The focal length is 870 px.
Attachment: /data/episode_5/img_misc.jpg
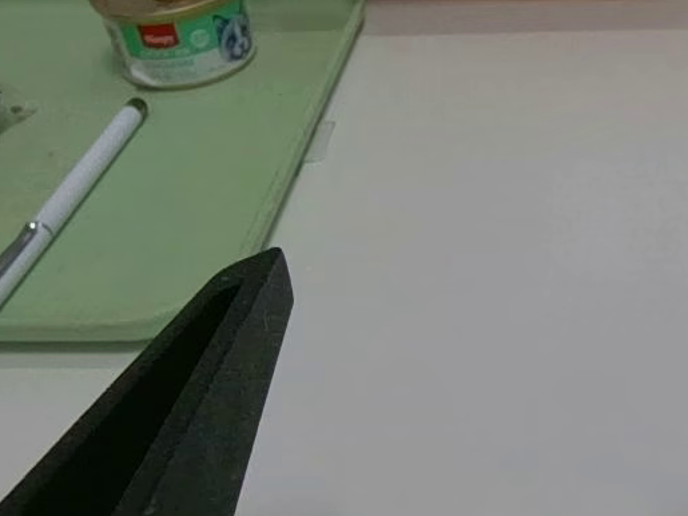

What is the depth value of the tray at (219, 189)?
33.9 cm
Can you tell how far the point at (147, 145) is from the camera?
37.3 cm
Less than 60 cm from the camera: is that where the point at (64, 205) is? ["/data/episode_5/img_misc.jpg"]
Yes
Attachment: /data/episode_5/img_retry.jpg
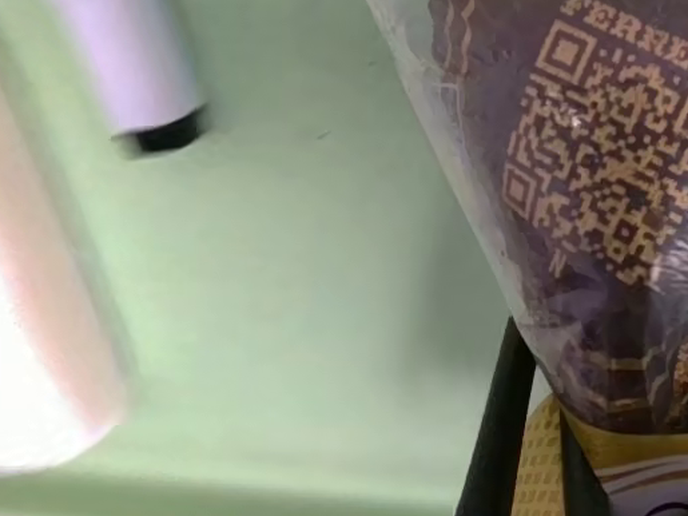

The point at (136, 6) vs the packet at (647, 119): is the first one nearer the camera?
No
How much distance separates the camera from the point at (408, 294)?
17.9 cm
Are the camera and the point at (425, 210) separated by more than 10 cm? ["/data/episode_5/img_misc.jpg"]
Yes
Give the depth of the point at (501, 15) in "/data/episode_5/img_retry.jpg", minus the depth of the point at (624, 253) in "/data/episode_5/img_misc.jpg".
-20.1 cm
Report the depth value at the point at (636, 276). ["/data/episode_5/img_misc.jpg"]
26.6 cm
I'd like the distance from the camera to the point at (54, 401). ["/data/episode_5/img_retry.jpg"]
18.4 cm
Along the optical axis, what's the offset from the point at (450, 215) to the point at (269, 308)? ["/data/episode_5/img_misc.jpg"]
-19.9 cm
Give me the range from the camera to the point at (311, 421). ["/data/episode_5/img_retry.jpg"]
20.3 cm
